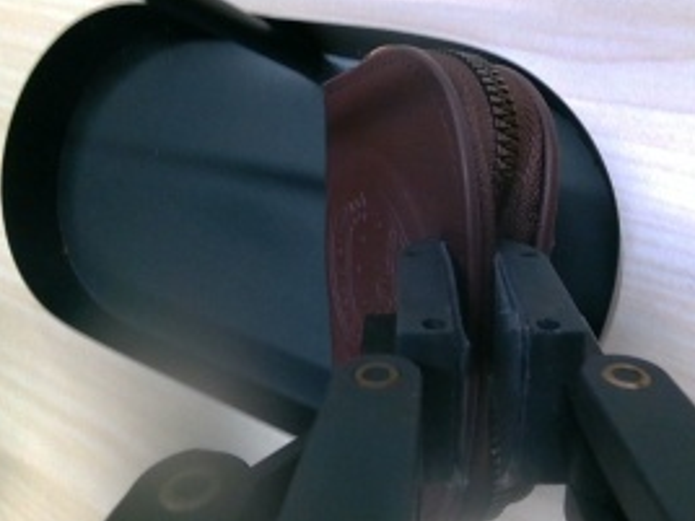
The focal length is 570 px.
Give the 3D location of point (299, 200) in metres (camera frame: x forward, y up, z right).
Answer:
(0.249, 0.026, -0.020)

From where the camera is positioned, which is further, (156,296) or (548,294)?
(156,296)

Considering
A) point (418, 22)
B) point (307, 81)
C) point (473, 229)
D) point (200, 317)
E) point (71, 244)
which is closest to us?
point (473, 229)

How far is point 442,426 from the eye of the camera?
0.259 feet

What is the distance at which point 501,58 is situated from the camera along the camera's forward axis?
206mm

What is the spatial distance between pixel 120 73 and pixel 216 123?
7.2cm

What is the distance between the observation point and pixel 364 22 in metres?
0.238

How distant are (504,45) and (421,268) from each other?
14.7 cm

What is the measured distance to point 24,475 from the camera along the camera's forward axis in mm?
333

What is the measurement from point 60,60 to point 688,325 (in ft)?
0.998

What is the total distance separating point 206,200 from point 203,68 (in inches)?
2.52

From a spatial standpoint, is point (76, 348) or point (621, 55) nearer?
point (621, 55)

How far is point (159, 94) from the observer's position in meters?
0.292

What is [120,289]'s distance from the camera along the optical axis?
303 millimetres

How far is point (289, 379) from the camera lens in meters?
0.250

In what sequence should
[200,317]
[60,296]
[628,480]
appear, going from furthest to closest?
[60,296], [200,317], [628,480]

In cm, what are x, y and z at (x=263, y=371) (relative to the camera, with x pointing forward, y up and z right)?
(25.7, -4.9, -3.6)

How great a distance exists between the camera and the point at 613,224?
186 millimetres

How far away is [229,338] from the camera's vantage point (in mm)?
267

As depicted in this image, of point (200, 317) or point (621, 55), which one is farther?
point (200, 317)

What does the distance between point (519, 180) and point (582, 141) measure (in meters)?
0.087

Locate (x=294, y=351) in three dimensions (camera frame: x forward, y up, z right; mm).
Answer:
(248, -39, -22)

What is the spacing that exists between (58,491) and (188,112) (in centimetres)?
21.1
